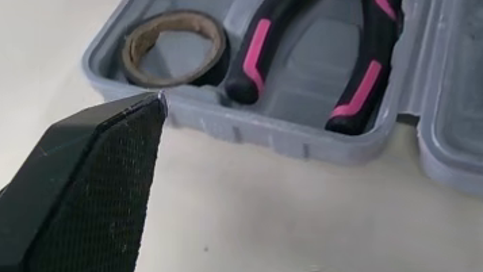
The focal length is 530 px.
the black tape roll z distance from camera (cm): 21.9
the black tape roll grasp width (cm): 4.4
